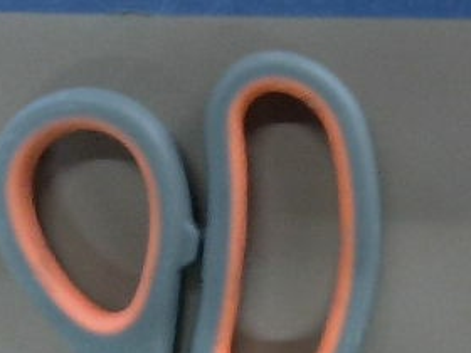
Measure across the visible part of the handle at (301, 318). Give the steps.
Actual size ≈ 3.4 cm
Edges: (200, 306), (364, 327)
Apparent size = √((364 − 200)² + (327 − 306)²) = 165 px
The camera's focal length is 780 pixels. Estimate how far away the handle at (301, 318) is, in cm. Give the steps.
Distance from the camera = focal length × actual size / apparent size = 780 × 3.4 / 165 = 16.1 cm
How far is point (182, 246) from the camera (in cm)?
15.9
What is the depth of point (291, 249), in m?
0.163
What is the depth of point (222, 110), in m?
0.158
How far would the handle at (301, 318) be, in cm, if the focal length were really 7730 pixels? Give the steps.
Distance from the camera = focal length × actual size / apparent size = 7730 × 3.4 / 165 = 159.3 cm
